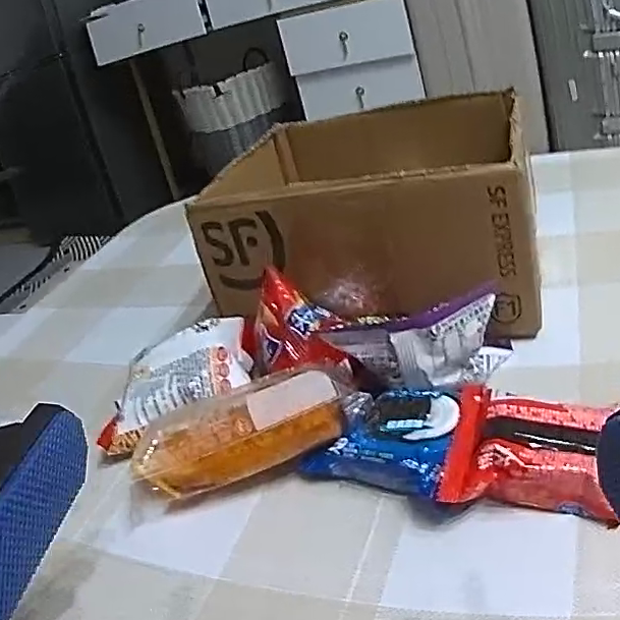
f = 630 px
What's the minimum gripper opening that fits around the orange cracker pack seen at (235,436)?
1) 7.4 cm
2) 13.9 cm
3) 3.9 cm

3

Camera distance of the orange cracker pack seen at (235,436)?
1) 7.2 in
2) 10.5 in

2

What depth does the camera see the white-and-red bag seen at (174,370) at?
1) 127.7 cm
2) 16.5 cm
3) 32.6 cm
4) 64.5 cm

3

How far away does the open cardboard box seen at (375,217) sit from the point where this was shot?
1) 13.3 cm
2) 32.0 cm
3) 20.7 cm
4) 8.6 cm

2

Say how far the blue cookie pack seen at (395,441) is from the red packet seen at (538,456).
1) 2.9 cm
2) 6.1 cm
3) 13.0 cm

2

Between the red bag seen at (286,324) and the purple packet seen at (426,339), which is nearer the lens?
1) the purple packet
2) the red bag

1

